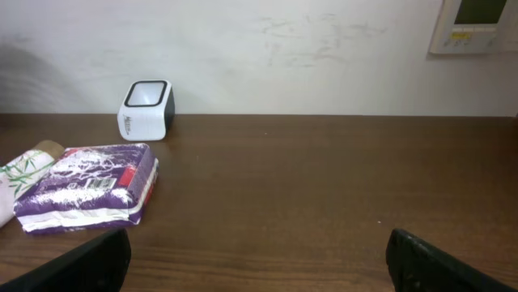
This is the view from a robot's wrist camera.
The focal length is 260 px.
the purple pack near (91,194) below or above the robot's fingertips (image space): above
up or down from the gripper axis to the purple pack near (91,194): down
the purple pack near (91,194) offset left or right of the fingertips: left: 0.19 meters
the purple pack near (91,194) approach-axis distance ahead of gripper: 0.18 meters
